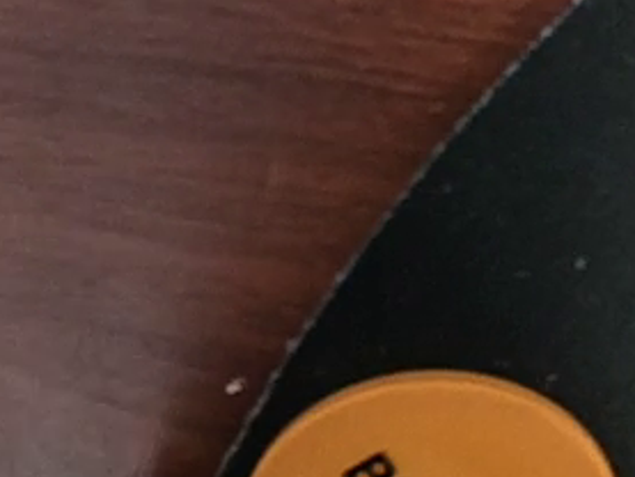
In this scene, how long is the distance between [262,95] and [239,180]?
0.41 inches

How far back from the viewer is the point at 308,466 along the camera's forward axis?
0.294 feet

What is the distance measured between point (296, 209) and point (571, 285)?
33mm

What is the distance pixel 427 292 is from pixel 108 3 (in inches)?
2.01

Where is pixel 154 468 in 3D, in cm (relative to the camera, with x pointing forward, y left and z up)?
(10.1, 2.2, -3.1)

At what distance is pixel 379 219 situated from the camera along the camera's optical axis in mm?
89

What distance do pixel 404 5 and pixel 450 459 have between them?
5.3cm

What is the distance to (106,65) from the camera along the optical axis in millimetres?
89

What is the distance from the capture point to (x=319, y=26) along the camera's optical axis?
0.085 m

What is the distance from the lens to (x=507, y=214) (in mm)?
85

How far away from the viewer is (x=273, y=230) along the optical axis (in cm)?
9.1

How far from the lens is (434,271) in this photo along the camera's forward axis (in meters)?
0.087

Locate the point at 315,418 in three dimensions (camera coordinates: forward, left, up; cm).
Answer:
(8.8, 0.0, -2.1)

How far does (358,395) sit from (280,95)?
36 millimetres

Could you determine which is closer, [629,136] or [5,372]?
[629,136]

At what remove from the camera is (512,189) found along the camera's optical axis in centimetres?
8.4

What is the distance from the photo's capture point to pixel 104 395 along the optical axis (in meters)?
0.099

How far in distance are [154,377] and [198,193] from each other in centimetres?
2.5

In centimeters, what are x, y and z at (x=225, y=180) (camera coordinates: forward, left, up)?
(9.0, 1.1, 0.7)
